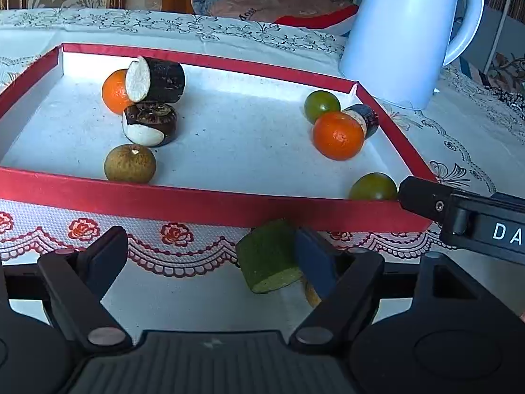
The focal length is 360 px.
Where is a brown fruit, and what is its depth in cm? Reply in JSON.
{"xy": [129, 162], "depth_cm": 20.2}
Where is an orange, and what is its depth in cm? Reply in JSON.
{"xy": [337, 134], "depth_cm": 26.9}
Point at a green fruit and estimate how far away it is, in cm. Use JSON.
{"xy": [321, 102], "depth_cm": 31.1}
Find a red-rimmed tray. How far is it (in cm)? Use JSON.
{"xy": [242, 162], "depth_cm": 26.1}
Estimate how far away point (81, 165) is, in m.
0.23
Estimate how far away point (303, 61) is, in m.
0.49
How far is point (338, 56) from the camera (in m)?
0.55
